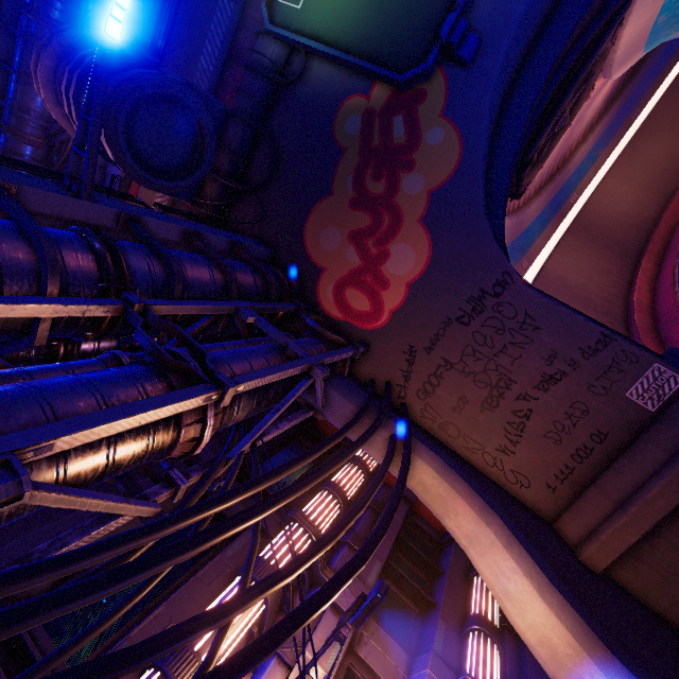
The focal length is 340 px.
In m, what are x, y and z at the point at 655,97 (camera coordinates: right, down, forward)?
(35.12, -26.98, 37.78)

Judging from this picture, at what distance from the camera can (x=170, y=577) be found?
681cm

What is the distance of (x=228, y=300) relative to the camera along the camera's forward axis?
7.54 meters

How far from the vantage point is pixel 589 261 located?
2878cm

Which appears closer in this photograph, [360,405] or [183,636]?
[183,636]

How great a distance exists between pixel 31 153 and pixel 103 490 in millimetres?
32953

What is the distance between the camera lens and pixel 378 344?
32.5 ft

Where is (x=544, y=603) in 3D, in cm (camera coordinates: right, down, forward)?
(352, 452, 582)

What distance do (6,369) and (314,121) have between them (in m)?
9.68

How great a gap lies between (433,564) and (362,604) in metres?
6.66

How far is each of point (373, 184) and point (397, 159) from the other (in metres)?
0.86

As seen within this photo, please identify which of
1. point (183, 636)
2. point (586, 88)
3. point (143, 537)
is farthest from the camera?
point (586, 88)

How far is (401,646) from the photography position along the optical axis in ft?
25.4

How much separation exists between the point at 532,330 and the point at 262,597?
776 centimetres

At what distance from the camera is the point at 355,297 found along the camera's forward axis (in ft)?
33.1

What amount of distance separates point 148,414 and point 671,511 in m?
9.71

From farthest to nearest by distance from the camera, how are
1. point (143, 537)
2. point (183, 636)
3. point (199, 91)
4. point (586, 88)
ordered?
point (586, 88), point (199, 91), point (143, 537), point (183, 636)

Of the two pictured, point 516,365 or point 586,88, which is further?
point 586,88

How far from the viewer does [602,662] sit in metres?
5.18

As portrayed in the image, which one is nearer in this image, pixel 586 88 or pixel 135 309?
pixel 135 309

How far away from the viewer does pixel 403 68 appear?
837 cm

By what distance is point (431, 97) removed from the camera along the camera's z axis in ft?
28.7

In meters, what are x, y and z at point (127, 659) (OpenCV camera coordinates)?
(-1.68, 2.54, 2.69)
